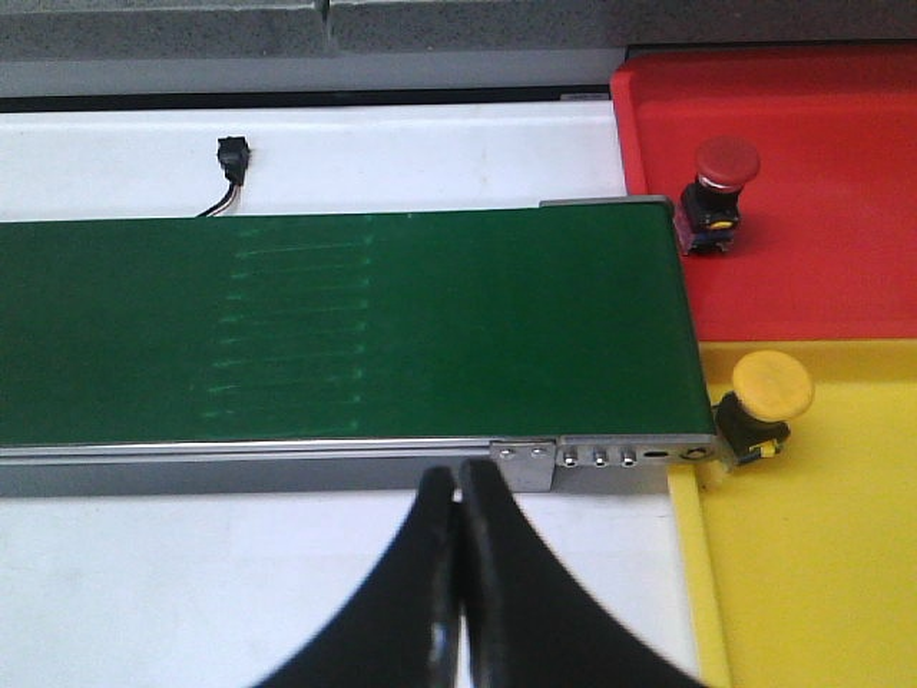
**Question:** The yellow tray at (800,538) stays where it is. Does the red button at (727,161) need to move up or down in the image to get there?
**Answer:** down

**Question:** Can you tell me if the red button at (727,161) is too wide for a gripper that opens to 0.05 m? Yes or no?
**Answer:** no

**Question:** Say whether the red tray at (820,265) appears up or down from the yellow tray at (800,538) in the image.
**Answer:** up

